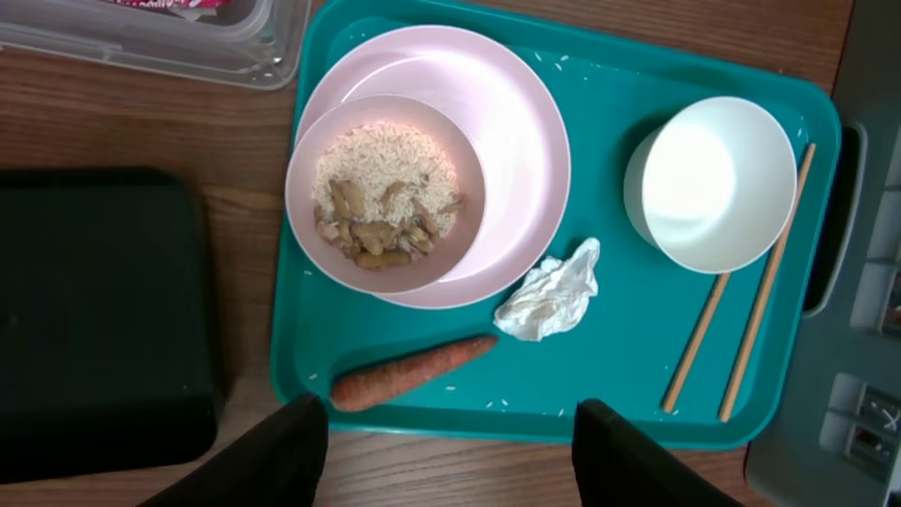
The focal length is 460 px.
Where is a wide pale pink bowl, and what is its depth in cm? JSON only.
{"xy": [376, 107], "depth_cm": 28.1}
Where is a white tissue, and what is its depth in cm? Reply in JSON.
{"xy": [545, 307], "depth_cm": 33.1}
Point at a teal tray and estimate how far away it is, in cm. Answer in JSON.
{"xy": [608, 361], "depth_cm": 37.0}
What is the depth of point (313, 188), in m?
0.293
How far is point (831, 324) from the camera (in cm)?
35.7
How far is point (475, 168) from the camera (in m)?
0.283
